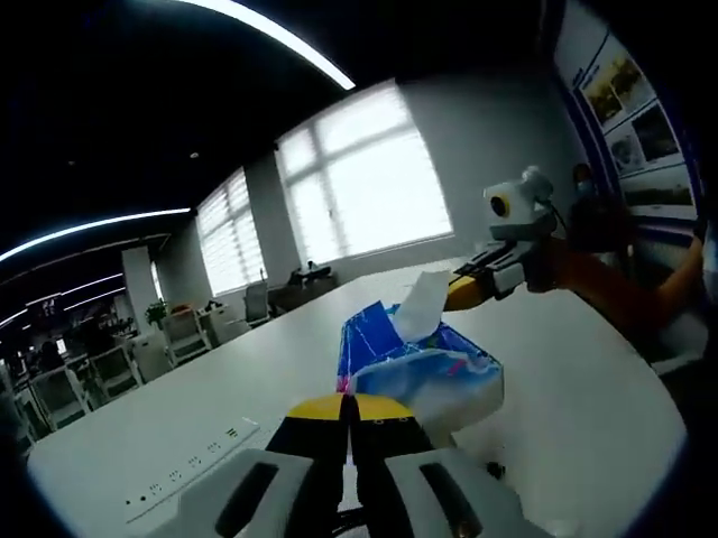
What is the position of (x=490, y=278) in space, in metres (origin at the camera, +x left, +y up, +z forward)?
(-0.144, 0.006, 0.221)

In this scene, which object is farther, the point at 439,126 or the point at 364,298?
the point at 439,126

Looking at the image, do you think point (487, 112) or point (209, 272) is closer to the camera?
point (487, 112)

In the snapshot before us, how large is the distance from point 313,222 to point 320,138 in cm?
100.1

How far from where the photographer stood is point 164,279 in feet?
15.15

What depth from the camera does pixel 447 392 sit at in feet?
0.36

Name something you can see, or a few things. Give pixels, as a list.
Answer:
- white power strip [191,471]

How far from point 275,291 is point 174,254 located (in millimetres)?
3670

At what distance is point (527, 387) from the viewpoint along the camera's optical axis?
22.2 centimetres

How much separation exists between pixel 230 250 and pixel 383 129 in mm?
2798

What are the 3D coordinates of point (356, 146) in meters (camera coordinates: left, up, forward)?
(-0.022, 1.422, 2.168)

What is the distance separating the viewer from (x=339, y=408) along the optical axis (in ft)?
0.30

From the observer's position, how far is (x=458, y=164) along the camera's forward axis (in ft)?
5.78

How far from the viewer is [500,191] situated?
0.23m

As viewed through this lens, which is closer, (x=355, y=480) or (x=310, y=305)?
(x=355, y=480)

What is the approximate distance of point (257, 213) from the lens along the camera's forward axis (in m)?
2.89

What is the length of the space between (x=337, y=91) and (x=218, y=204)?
101.07 inches

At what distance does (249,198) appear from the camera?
2912mm
